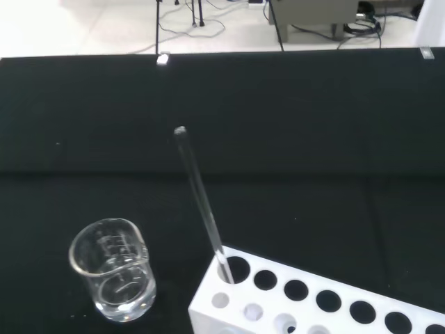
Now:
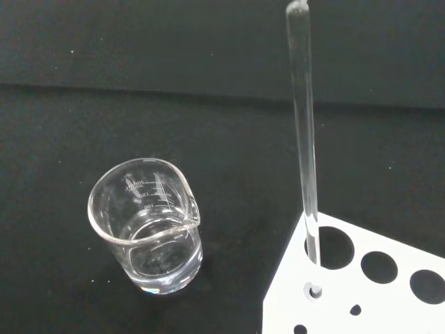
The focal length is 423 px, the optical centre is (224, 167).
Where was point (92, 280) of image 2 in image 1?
[72, 315]
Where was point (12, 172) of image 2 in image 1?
[9, 239]
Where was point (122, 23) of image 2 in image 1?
[96, 120]
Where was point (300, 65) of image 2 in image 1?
[187, 157]
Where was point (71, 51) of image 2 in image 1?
[55, 145]
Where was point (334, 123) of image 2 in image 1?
[256, 188]
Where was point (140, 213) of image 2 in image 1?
[108, 261]
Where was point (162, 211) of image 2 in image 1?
[125, 260]
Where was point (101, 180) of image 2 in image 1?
[79, 235]
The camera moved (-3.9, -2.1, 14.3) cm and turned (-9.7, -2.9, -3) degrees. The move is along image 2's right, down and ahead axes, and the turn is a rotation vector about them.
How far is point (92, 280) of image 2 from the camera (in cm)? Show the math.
Same point in image 1: (72, 315)
Lens distortion: small
Corrected for the turn = (72, 315) rotated by (9.7, 2.9, 3) degrees = (96, 230)
Shift in y = 230 - 280 = -50 px
Pixels from centre = 230 - 167 = 63 px
Depth = (focal length * move down - pixels from centre * move ahead) / shift = (423 * (-2.1) - 63 * 14.3) / (-50) = (-888.3 - 900.9) / (-50) = -1789.2 / (-50) = 35.8 cm
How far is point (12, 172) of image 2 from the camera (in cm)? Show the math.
Same point in image 1: (9, 239)
Lens distortion: small
Corrected for the turn = (9, 239) rotated by (9.7, 2.9, 3) degrees = (36, 156)
Shift in x = 36 - 12 = 24 px
Pixels from centre = 36 - 224 = -188 px
Depth = (focal length * move right - pixels from centre * move ahead) / shift = (423 * (-3.9) - (-188) * 14.3) / 24 = (-1649.7 - (-2688.4)) / 24 = 1038.7 / 24 = 43.3 cm
